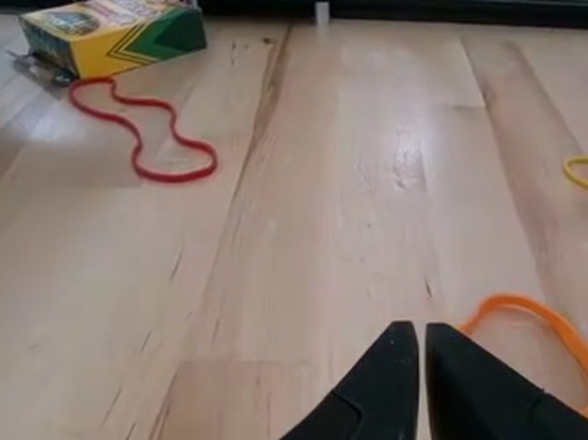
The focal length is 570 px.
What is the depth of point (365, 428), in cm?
6.6
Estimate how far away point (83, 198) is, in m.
0.264
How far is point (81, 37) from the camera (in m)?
0.352
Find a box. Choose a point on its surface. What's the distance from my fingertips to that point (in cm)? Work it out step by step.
Where the fingertips would meet: at (423, 352), depth ≈ 11.0 cm
Box: at (106, 36), depth ≈ 36.1 cm
Forward = object depth − fingertip depth = 36.1 − 11.0 = 25.1 cm
Right of the fingertips ≈ -17.9 cm
Down from the fingertips ≈ -15.7 cm
Distance = √(forward² + right² + down²) = √(25.1² + (-17.9)² + (-15.7)²) = 34.6 cm
